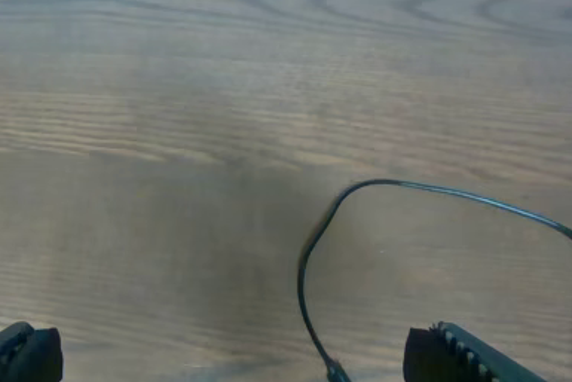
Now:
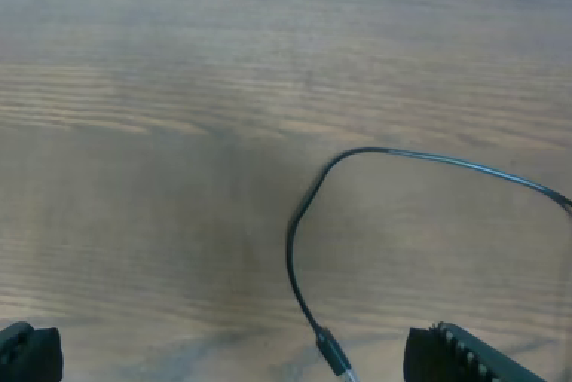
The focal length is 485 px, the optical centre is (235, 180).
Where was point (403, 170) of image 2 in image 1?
[415, 202]
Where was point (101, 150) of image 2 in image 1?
[117, 177]
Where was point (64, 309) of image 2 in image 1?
[77, 335]
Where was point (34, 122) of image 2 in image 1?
[53, 148]
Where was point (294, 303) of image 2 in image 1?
[305, 334]
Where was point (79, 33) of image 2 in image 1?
[99, 62]
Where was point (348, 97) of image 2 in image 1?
[360, 129]
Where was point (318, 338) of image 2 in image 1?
[329, 370]
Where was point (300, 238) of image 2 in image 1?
[312, 269]
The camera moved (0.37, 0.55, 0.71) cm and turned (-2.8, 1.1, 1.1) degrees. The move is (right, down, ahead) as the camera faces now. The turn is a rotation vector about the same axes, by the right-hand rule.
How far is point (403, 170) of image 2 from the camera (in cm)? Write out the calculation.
In image 1: (415, 202)
Lens distortion: small
Corrected for the turn = (415, 202) rotated by (2.8, -1.1, -1.1) degrees = (404, 175)
Parallax in y = 175 − 170 = 5 px, too small to triangulate
Depth by eye ≈ 45.4 cm
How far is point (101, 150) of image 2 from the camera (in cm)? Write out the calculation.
In image 1: (117, 177)
Lens distortion: small
Corrected for the turn = (117, 177) rotated by (2.8, -1.1, -1.1) degrees = (107, 156)
Parallax in x = 107 − 101 = 6 px, too small to triangulate
Depth by eye ≈ 46.8 cm
